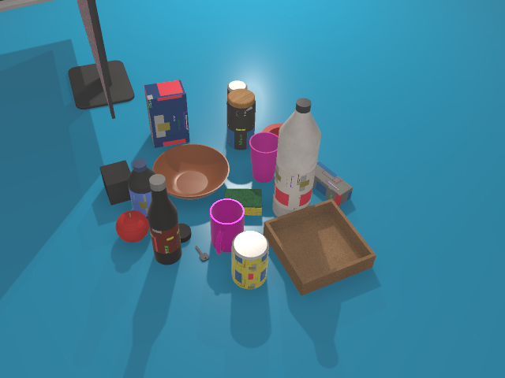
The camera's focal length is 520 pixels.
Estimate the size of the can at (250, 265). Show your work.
True size ≈ 12.3 cm
Edge pixels: (250, 231), (250, 288)
Apparent size = 288 - 231 = 57 px
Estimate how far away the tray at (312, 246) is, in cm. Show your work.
True size ≈ 18.5 cm
Edge pixels: (279, 260), (356, 229)
Apparent size = √((356 - 279)² + (260 - 229)²) = 83 px
Distance from the camera = focal length × true size / apparent size = 520 × 18.5 / 83 = 115.9 cm
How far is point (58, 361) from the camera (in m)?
0.956
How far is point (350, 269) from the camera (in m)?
1.086
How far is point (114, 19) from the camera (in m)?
1.847
